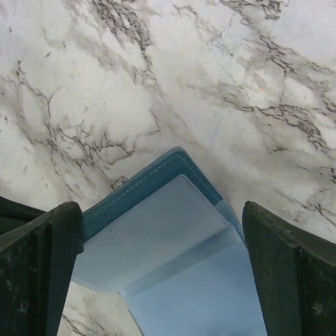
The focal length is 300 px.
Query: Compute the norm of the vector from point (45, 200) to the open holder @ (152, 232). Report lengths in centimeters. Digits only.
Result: 14.1
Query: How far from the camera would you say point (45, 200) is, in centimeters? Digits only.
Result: 26.9
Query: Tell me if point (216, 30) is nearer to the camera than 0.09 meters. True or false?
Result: false
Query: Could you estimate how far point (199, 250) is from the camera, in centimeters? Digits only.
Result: 19.1
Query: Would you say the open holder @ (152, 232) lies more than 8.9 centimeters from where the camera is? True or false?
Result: true
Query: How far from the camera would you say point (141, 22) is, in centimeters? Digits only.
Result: 22.3
